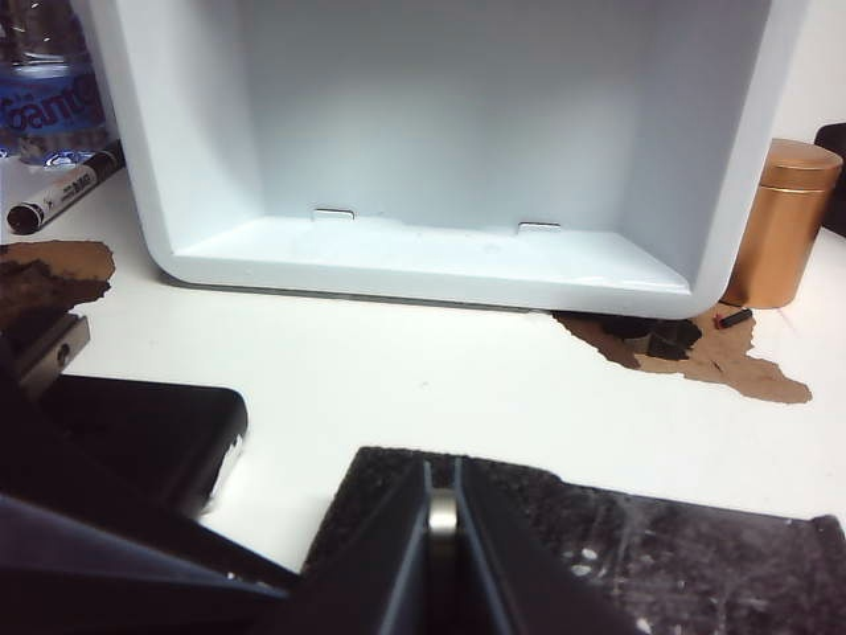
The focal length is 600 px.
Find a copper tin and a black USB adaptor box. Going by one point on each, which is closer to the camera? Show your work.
Copper tin: at (780, 224), depth ≈ 24.0 cm
Black USB adaptor box: at (146, 430), depth ≈ 16.8 cm
Comparison: 16.8 < 24.0
Closer to the camera: black USB adaptor box
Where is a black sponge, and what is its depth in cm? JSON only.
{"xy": [635, 541], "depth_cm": 11.6}
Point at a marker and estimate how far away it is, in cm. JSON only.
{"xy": [60, 193], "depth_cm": 36.4}
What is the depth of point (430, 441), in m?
0.20
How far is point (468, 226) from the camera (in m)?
0.28
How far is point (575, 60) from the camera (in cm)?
23.4
